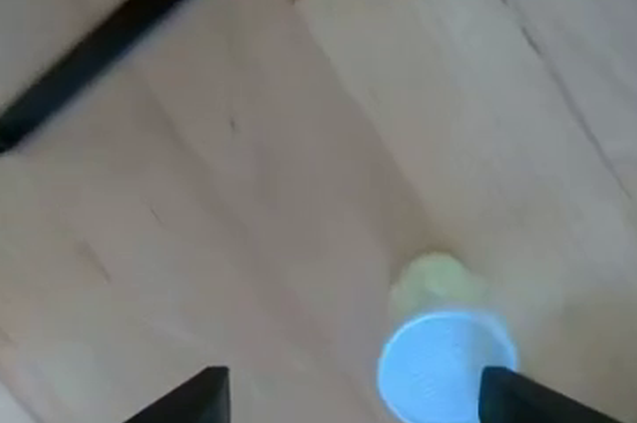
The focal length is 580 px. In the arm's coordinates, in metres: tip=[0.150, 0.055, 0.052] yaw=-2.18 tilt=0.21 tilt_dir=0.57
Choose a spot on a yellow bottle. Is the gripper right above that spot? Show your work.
Yellow bottle: pixel (445, 358)
Spot straight below the gripper: (384, 302)
Error right in the picture ≈ 0.016 m
Error up in the picture ≈ 0.005 m (measured in the arm's xy plane; from this camera angle, the point appears below the landing spot)
Picture right, in the arm's axes = (cos(yaw), sin(yaw)) = (cos(-2.18), sin(-2.18)) = (-0.572, -0.820)
Picture up, in the arm's axes = (-sin(yaw), cos(yaw)) = (0.820, -0.572)
Move = error right × picture right + error up × picture up = 0.016 × (-0.572, -0.820) + 0.005 × (0.820, -0.572) = (-0.005, -0.016) m
Goal = tip + move = (0.150, 0.055) + (-0.005, -0.016) = (0.145, 0.039) m
Length of the move = √((-0.005)² + (-0.016)²) = 0.017 m
Lined up (within 0.02 m)? 0.017 < 0.02, so yes
